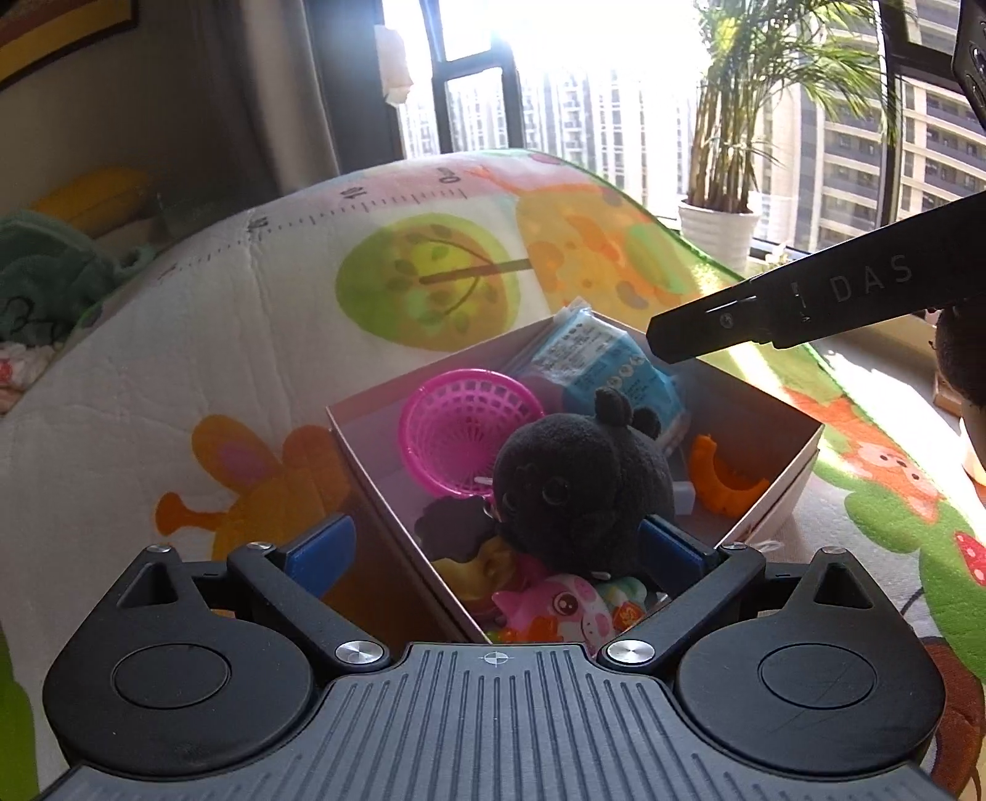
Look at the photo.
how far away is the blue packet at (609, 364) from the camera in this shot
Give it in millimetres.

256

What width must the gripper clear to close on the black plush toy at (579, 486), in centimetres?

7.5

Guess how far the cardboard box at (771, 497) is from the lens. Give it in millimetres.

171

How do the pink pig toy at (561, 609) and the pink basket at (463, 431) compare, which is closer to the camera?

pink pig toy

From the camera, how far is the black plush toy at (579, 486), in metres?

0.165

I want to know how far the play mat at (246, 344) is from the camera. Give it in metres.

0.298

